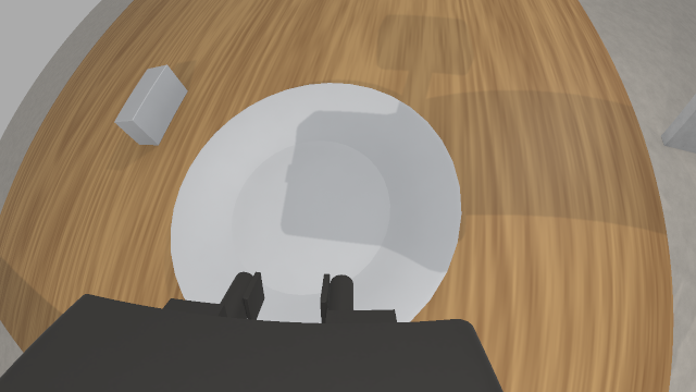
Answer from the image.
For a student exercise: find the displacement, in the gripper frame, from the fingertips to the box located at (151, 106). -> 0.175 m to the left / 0.070 m up / 0.178 m forward
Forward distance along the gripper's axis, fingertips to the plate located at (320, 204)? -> 0.105 m
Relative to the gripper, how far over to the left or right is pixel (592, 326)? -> 0.174 m to the right
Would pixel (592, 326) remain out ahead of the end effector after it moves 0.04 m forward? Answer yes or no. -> No
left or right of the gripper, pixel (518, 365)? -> Right
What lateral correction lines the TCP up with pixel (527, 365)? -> 0.126 m to the right
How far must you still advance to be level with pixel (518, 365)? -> 0.016 m
